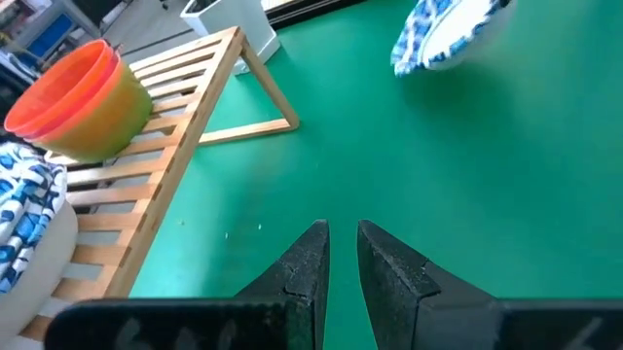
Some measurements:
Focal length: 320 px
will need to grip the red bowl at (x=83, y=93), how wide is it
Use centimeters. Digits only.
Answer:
10.5
